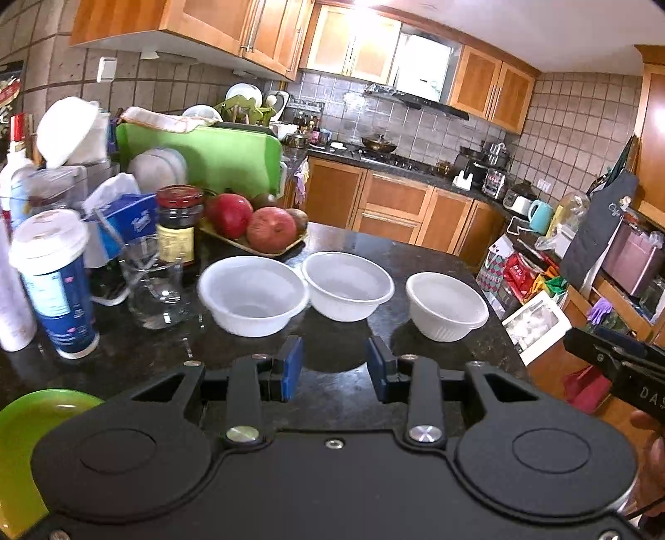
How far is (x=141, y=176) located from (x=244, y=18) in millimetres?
863

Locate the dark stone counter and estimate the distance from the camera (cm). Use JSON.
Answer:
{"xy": [415, 258], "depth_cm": 65.8}

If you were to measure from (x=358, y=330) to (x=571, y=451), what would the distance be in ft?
1.23

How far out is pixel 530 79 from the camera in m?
2.09

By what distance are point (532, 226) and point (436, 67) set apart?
1585mm

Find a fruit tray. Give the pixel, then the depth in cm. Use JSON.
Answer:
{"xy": [240, 244], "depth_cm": 51.8}

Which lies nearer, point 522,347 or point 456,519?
point 456,519

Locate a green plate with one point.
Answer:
(33, 440)

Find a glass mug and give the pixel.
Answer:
(152, 286)

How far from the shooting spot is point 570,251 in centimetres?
130.8

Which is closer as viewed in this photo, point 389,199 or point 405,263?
point 405,263

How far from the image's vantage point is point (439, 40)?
6.794ft

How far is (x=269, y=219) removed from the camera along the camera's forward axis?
0.48 m

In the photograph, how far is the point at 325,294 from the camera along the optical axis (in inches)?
14.61

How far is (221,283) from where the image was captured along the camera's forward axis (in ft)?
1.20

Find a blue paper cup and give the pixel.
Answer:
[54,286]

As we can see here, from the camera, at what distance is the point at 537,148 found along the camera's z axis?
215.5 centimetres

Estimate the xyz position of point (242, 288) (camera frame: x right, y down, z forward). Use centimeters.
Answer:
(-12.0, 2.4, 39.2)

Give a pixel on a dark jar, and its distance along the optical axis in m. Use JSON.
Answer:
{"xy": [179, 224], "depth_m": 0.360}

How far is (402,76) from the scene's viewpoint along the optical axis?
7.454 ft

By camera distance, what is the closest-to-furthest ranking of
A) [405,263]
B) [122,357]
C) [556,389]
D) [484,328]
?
1. [122,357]
2. [484,328]
3. [405,263]
4. [556,389]

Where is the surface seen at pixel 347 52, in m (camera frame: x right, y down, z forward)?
(0.110, -1.851, 2.171)

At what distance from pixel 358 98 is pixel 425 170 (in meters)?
0.95
